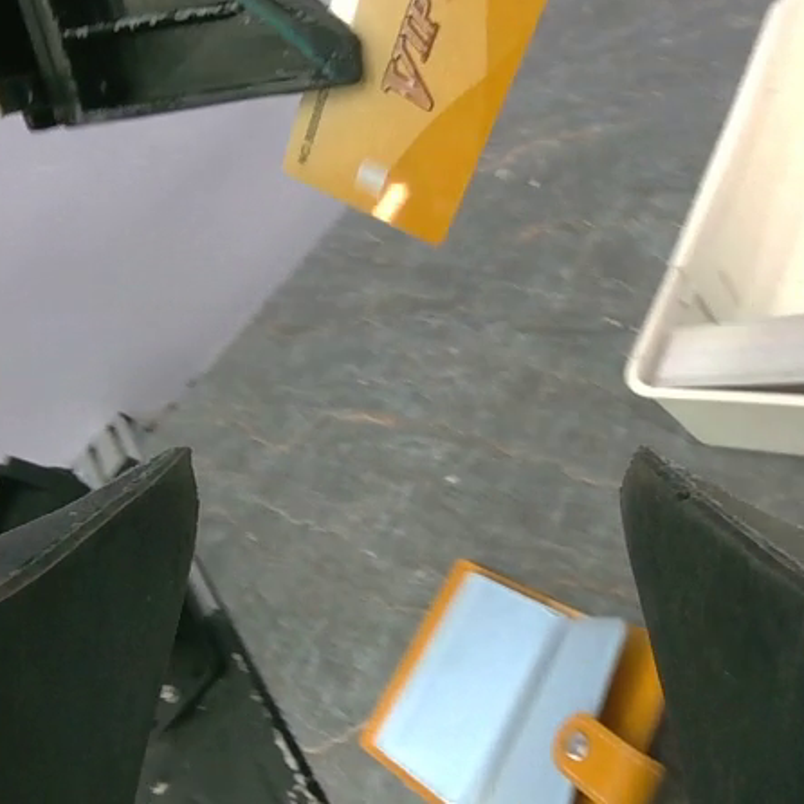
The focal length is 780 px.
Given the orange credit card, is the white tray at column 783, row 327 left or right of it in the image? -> Right
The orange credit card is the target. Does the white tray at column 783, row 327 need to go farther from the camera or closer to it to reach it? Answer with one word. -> Closer
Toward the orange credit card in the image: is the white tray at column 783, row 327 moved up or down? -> Up
